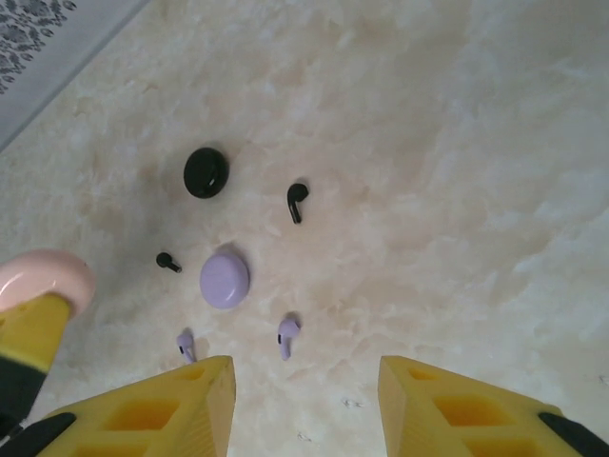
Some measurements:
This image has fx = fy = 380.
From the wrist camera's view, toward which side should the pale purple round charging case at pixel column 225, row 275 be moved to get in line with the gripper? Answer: right
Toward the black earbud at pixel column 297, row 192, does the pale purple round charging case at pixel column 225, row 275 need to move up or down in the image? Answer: up
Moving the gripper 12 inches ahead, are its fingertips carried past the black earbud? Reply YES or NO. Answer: YES
